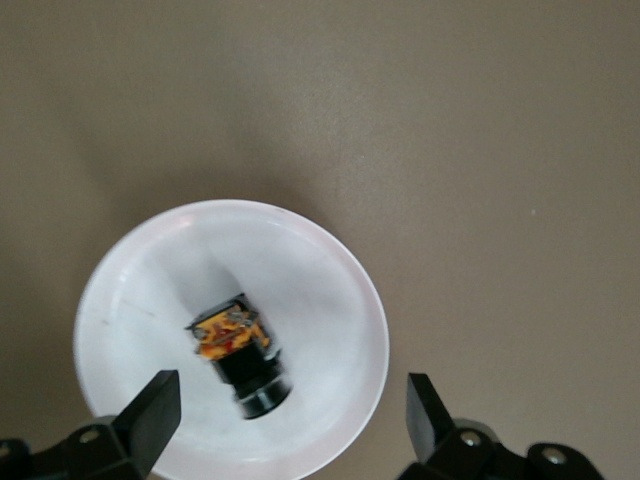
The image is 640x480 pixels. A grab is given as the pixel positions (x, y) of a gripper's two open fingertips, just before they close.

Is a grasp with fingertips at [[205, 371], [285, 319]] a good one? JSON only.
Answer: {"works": true}

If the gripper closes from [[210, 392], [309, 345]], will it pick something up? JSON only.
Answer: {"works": true}

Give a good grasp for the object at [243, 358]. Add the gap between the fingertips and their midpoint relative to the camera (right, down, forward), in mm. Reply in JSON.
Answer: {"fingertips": [[207, 368], [285, 327]], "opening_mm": 54, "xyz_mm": [-46, 64, 233]}

